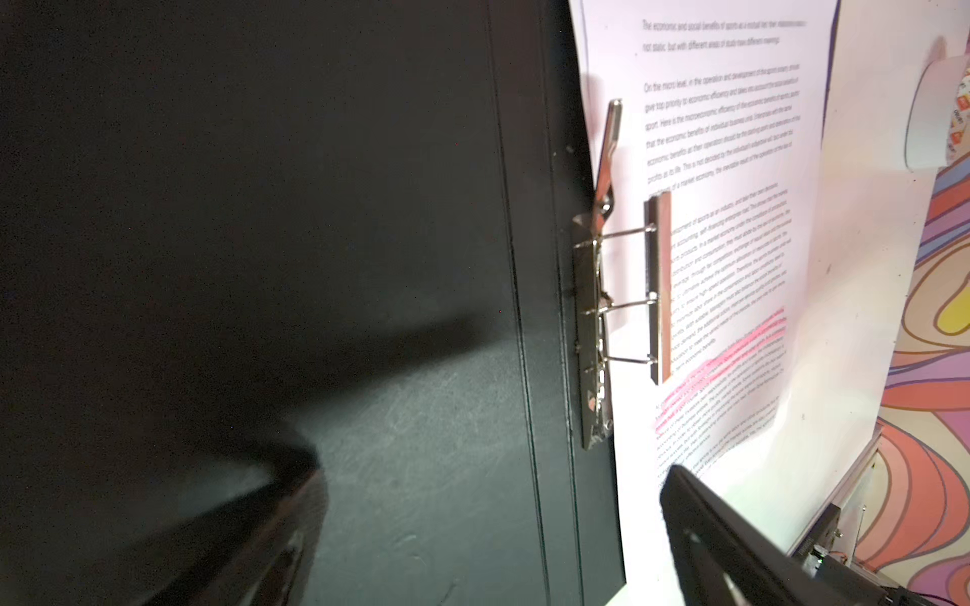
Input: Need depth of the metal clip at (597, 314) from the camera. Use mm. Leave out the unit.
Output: 141
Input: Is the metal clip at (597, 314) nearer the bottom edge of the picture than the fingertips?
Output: no
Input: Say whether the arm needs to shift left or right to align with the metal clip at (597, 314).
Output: right
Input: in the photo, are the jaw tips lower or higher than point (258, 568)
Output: higher
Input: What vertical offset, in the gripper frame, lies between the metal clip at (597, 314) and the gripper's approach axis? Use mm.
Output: 19 up
